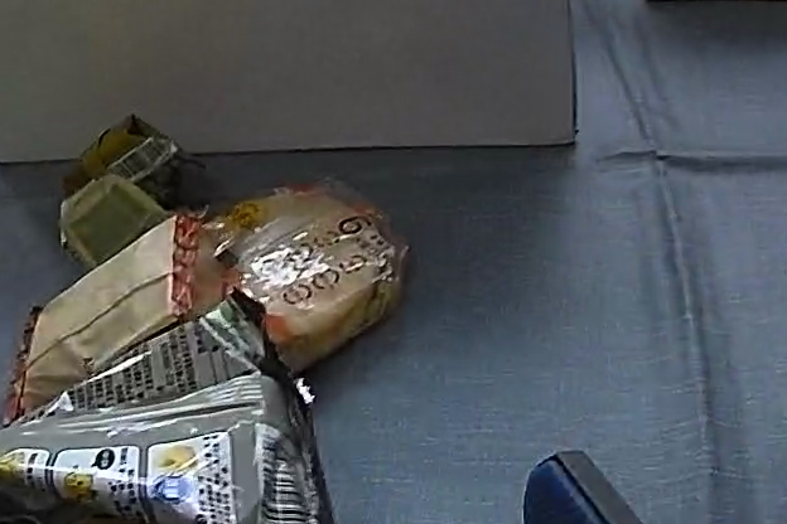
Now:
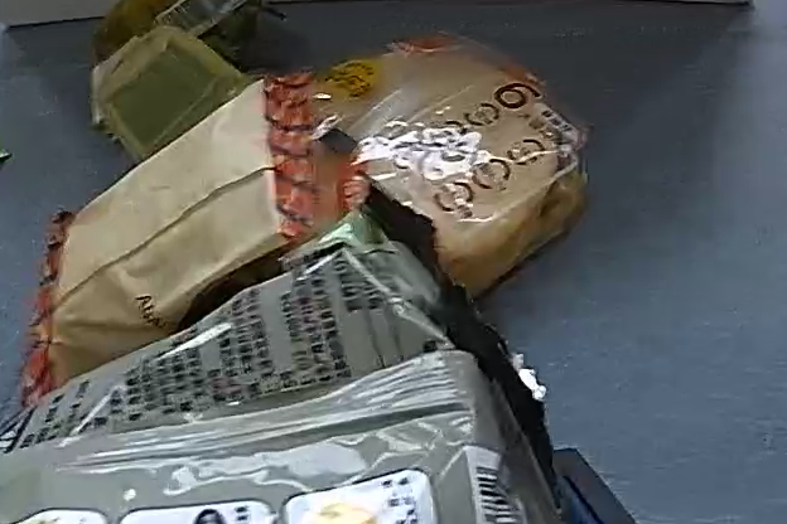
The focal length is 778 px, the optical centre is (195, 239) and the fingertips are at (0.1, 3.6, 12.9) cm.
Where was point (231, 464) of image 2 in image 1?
[122, 429]
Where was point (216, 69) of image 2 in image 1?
[148, 207]
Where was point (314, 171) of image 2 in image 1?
[196, 275]
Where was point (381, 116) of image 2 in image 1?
[258, 240]
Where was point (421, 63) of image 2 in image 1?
[294, 202]
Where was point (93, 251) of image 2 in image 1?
[54, 330]
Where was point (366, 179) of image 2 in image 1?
[236, 283]
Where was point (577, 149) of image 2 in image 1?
[392, 261]
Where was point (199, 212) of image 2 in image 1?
[124, 302]
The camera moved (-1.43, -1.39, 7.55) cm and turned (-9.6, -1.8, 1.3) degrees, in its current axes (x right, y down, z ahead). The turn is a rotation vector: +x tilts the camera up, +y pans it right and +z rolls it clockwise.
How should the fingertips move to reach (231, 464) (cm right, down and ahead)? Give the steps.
In image 1: (122, 429)
Lens distortion: small
Without the rotation = (122, 429) rotated by (9.6, 1.8, -1.3) degrees = (151, 296)
Parallax in y = 296 - 464 = -168 px
Pixels from centre = 296 - 239 = 57 px
Depth = (focal length × move down - pixels from centre × move ahead) / parallax = (778 × (-1.39) - 57 × 7.55) / (-168) = (-1081.42 - 430.35) / (-168) = -1511.77 / (-168) = 9.0 cm
Right of the camera = (x - centre x) × depth / focal length = (231 - 195) × 9.0 / 778 = 0.4 cm
Down from the camera = (y - centre y) × depth / focal length = (464 - 239) × 9.0 / 778 = 2.6 cm
Offset = (right, down, depth) - fingertips = (0.4, 2.6, 9.0) - (0.1, 3.6, 12.9) = (0.3, -1.0, -3.9) cm
Would the fingertips close on that exact spot? no
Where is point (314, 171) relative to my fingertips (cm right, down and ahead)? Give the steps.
In image 1: (196, 275)
Lens distortion: small
Without the rotation = (196, 275) rotated by (9.6, 1.8, -1.3) degrees = (220, 144)
Parallax in x = 220 - 314 = -94 px
Pixels from centre = 220 - 195 = 25 px
Depth = (focal length × move right - pixels from centre × move ahead) / parallax = (778 × (-1.43) - 25 × 7.55) / (-94) = (-1112.54 - 188.75) / (-94) = -1301.29 / (-94) = 13.8 cm
Right of the camera = (x - centre x) × depth / focal length = (314 - 195) × 13.8 / 778 = 2.1 cm
Down from the camera = (y - centre y) × depth / focal length = (171 - 239) × 13.8 / 778 = -1.2 cm
Offset = (right, down, depth) - fingertips = (2.1, -1.2, 13.8) - (0.1, 3.6, 12.9) = (2.0, -4.8, 0.9) cm
Would the fingertips close on that exact spot? no
